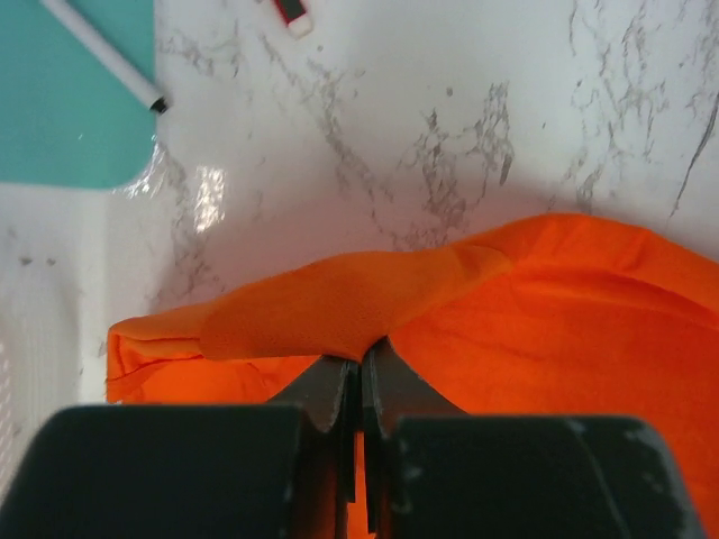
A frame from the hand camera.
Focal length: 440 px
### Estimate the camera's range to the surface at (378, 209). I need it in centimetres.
27.6

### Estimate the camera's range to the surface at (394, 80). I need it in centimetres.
25.5

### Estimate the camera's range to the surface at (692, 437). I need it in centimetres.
33.4

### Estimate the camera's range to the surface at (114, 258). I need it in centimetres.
26.0

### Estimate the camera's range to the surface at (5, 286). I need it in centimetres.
25.5

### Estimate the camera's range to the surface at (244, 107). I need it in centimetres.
24.6

